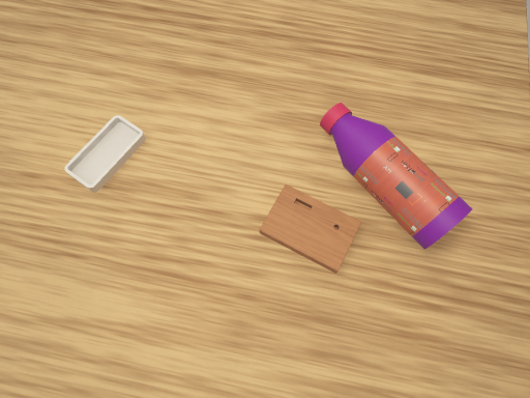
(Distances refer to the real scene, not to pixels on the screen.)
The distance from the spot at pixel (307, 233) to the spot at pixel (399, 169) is 97 mm.
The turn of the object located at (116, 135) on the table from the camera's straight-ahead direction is 34°.
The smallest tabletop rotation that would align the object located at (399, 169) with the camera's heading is 40°.
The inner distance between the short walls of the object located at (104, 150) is 71 mm.
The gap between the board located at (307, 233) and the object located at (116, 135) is 150 mm.
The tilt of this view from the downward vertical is 21°.
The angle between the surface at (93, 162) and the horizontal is 0°.
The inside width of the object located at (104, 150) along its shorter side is 32 mm.
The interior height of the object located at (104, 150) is 8 mm.
